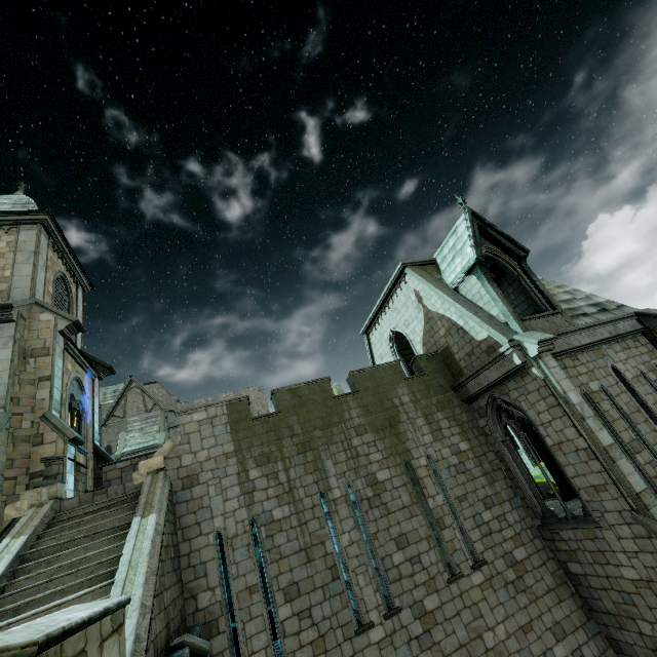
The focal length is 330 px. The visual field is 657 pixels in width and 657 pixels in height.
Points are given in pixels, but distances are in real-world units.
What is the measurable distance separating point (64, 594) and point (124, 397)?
4147cm

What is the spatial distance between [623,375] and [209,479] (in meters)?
14.6

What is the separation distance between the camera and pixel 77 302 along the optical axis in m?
18.0

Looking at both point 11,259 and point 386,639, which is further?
point 11,259

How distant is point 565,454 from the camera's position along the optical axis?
10.1 metres

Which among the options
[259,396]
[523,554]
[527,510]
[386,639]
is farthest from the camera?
[259,396]

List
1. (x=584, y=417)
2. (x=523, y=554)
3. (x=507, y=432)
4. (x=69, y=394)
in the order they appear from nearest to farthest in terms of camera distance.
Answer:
1. (x=584, y=417)
2. (x=523, y=554)
3. (x=69, y=394)
4. (x=507, y=432)

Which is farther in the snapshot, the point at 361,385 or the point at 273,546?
the point at 361,385

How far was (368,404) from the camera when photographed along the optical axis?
12.6 m

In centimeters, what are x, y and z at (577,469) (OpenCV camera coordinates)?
(748, 424, 988)

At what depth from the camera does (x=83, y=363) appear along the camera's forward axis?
1483 cm

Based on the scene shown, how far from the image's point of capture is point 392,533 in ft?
34.3

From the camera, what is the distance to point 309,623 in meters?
8.83

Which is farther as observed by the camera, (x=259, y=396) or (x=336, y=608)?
(x=259, y=396)

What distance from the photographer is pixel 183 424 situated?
10805 millimetres

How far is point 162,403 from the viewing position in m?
49.9

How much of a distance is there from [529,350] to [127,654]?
39.0 feet

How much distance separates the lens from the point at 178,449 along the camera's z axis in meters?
10.4

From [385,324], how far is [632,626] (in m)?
13.8

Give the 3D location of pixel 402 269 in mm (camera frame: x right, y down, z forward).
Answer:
(3607, -2861, 15922)

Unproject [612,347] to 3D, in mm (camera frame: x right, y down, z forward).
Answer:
(10740, 719, 12430)

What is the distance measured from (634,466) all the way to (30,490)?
18.2 m

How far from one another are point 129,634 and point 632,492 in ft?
38.6
